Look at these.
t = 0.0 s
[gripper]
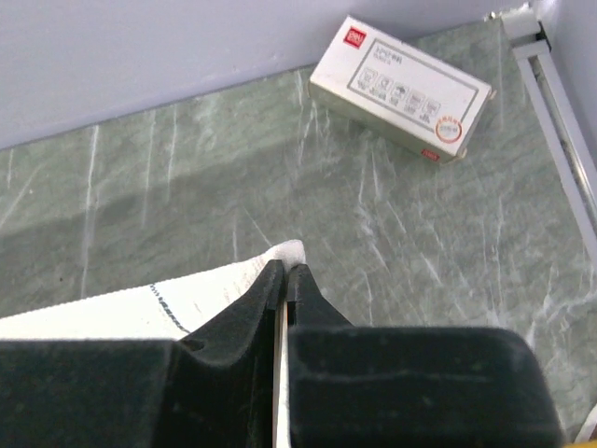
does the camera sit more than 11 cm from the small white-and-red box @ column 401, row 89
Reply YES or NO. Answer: YES
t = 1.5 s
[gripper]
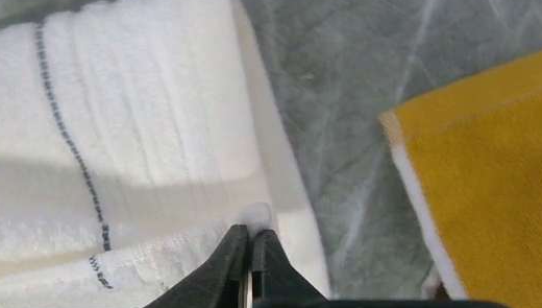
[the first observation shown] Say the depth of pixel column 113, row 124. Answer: ~31.2 cm
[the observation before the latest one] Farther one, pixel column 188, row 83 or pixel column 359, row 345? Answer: pixel column 188, row 83
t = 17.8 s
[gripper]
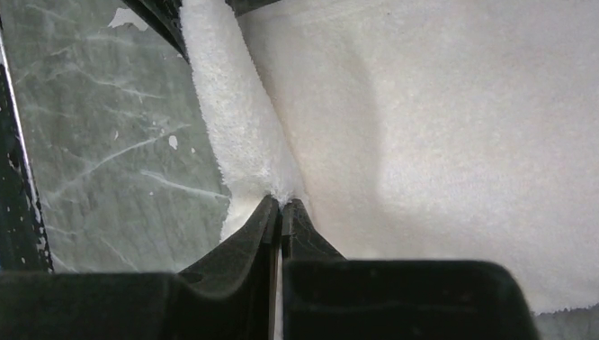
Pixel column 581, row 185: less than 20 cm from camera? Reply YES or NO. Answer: YES
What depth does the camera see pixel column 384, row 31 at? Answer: ~16.7 cm
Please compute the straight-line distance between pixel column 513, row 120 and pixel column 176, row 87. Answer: ~18.1 cm
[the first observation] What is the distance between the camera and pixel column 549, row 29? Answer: ~31.8 cm
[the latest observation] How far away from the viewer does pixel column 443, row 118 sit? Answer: ~16.3 cm
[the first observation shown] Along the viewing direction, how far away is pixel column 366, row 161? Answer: ~29.9 cm
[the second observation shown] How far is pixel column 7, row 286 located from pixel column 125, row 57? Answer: ~10.8 cm
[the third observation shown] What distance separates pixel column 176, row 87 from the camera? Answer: ~23.3 cm
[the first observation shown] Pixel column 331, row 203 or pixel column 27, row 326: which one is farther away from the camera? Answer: pixel column 331, row 203
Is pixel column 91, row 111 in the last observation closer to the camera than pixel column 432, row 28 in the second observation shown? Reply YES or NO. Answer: NO
